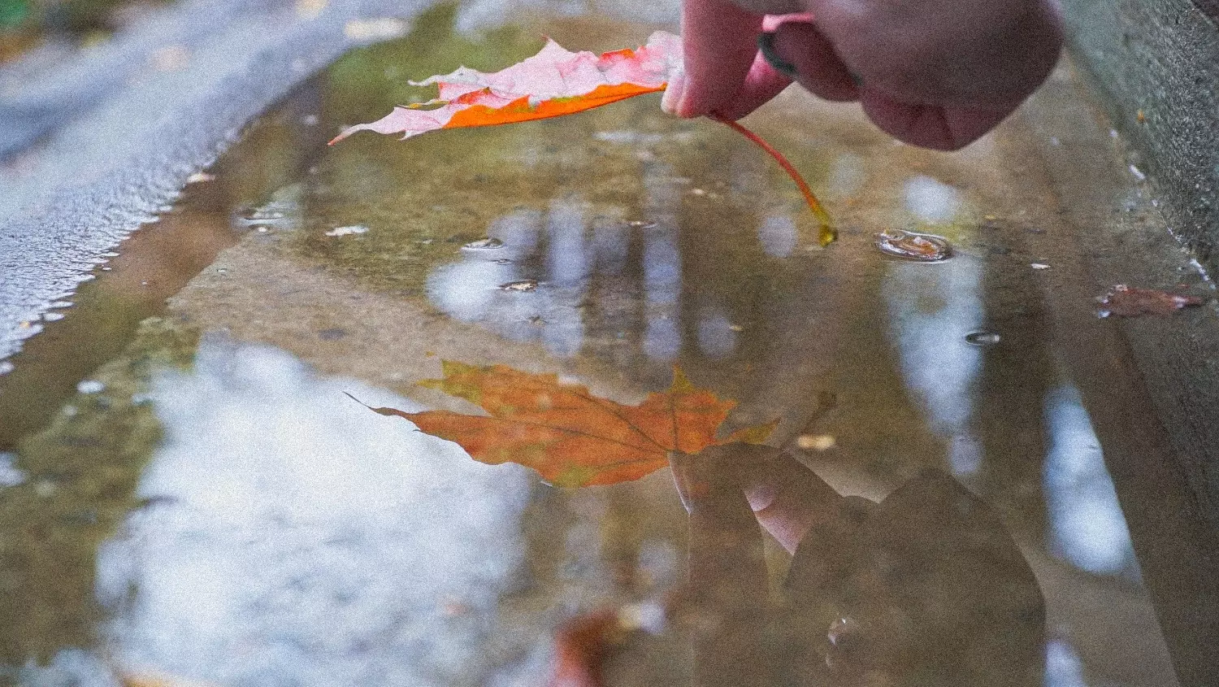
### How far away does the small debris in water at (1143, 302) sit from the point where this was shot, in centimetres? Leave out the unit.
45.5

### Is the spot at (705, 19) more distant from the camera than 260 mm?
Yes.

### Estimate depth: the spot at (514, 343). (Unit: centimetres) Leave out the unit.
43.2

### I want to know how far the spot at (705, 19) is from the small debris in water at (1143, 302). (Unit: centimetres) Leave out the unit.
15.3

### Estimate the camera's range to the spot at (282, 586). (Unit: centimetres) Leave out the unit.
35.3

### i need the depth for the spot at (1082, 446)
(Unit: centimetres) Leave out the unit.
39.0

